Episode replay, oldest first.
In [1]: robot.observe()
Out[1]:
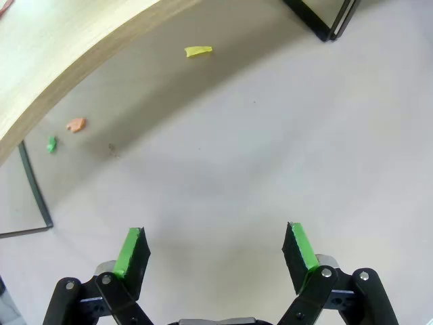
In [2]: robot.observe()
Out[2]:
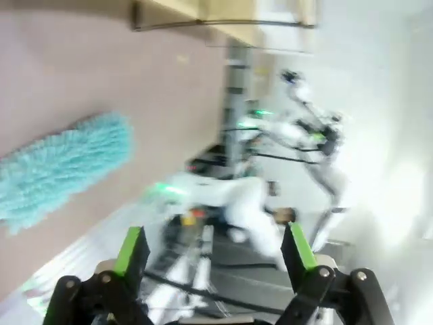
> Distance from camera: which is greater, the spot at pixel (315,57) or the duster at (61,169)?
spot at pixel (315,57)
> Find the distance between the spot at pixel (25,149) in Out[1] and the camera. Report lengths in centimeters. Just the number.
27.2
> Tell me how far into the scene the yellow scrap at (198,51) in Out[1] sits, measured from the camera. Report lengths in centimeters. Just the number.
25.2
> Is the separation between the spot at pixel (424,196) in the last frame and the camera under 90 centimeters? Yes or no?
No
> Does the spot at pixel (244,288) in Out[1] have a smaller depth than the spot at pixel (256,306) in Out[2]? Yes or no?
Yes
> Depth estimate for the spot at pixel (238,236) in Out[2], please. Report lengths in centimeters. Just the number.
273.2
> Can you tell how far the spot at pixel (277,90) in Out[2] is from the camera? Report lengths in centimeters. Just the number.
323.9
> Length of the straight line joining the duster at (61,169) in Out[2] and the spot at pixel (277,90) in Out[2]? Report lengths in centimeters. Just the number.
327.0
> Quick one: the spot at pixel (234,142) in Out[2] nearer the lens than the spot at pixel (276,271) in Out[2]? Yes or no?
Yes
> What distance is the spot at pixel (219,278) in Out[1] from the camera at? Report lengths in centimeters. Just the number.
23.3
